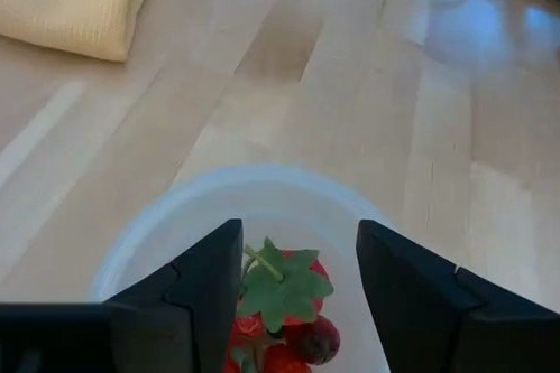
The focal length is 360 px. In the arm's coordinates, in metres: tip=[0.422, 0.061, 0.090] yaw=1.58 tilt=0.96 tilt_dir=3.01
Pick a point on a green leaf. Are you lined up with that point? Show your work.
Green leaf: at (281, 289)
Spot straight below the gripper: (278, 272)
Offset right in the image ≈ 0.001 m
Offset up in the image ≈ -0.006 m
Image right, in the arm's axes = (cos(yaw), sin(yaw)) = (cos(1.58), sin(1.58)) = (-0.009, 1.000)
Image up, in the arm's axes = (-sin(yaw), cos(yaw)) = (-1.000, -0.009)
Move = offset right × image right + offset up × image up = 0.001 × (-0.009, 1.000) + (-0.006) × (-1.000, -0.009) = (0.006, 0.001) m
Target = tip + move = (0.422, 0.061) + (0.006, 0.001) = (0.428, 0.062) m
Length of the move = √(0.006² + 0.001²) = 0.006 m
Lined up (within 0.02 m)? 0.006 < 0.02, so yes
